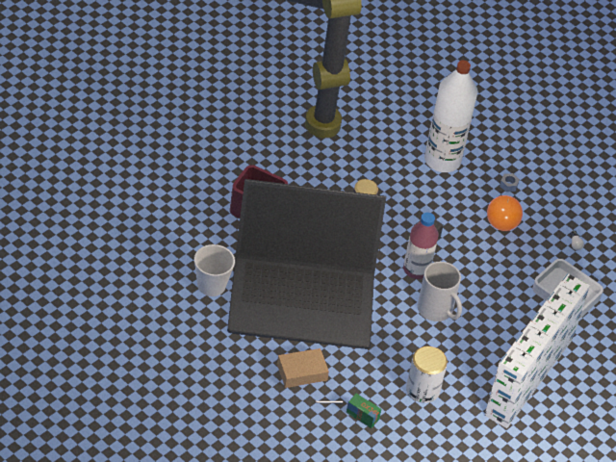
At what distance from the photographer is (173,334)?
4930mm

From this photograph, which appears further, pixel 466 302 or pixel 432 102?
pixel 432 102

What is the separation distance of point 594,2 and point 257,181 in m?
1.23

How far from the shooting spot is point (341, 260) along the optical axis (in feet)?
16.64

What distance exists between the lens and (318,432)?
4801 mm

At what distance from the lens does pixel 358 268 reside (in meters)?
5.08

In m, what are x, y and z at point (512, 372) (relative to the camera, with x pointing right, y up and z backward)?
(0.424, -0.292, -4.731)

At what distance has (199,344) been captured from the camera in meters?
4.92

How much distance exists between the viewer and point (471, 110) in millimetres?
5192

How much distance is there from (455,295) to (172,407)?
2.190 feet

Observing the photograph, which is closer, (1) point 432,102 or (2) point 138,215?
(2) point 138,215

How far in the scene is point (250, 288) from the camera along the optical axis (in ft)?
16.48

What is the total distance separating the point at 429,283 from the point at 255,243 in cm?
40.3

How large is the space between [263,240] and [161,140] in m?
0.41

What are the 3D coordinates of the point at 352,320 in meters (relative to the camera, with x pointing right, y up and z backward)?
(0.098, -0.195, -4.994)

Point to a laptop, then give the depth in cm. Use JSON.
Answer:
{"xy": [305, 264], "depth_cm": 507.8}

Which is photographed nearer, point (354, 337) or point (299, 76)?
point (354, 337)

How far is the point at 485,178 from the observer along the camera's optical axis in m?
5.33

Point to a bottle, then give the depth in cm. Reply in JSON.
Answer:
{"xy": [421, 246], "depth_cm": 502.3}
